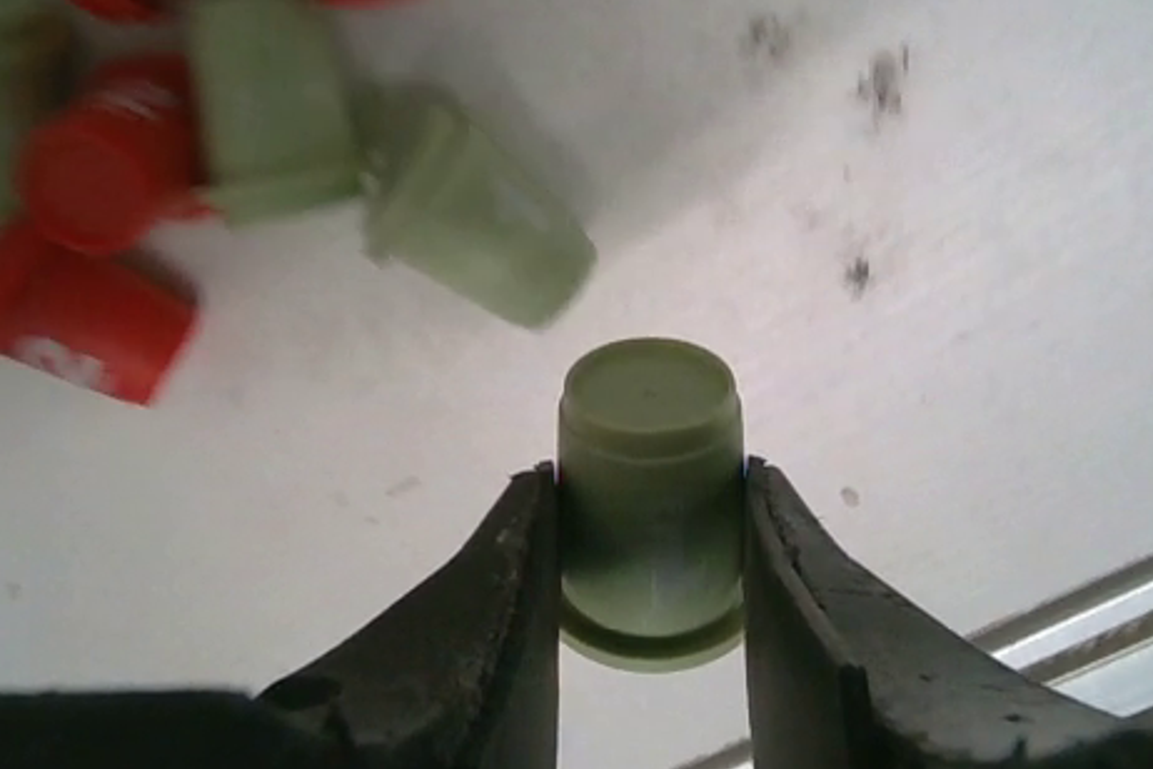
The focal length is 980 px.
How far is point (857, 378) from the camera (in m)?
0.23
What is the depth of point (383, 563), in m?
0.26
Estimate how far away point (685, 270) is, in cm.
22.3
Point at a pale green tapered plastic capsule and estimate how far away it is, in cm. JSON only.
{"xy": [652, 418], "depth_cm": 12.9}
